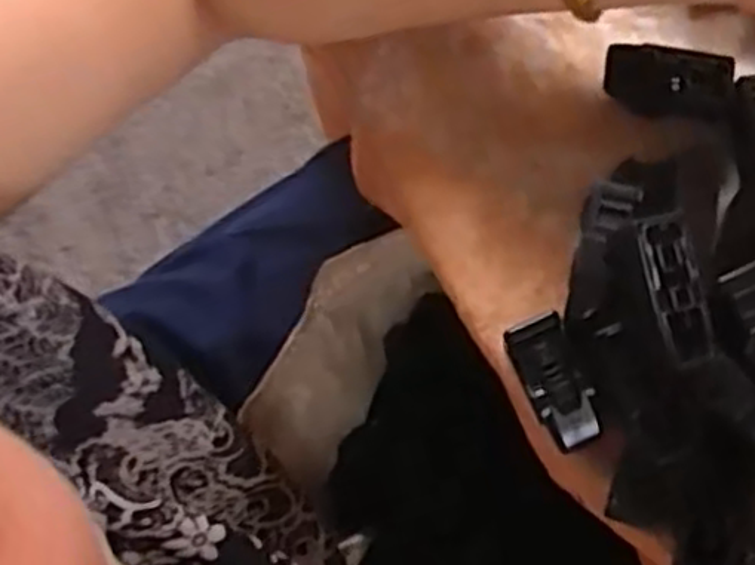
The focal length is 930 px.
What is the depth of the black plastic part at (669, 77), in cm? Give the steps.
Opposite edges: (604, 76), (733, 88)
True span ≈ 5.0 cm
Span in the image = √((733 - 604)² + (88 - 76)²) = 130 px
Distance = focal length × true span / span in the image = 930 × 5.0 / 130 = 35.8 cm
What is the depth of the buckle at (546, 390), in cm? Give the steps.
Opposite edges: (526, 322), (584, 446)
True span ≈ 4.9 cm
Span in the image = √((584 - 526)² + (446 - 322)²) = 137 px
Distance = focal length × true span / span in the image = 930 × 4.9 / 137 = 33.3 cm
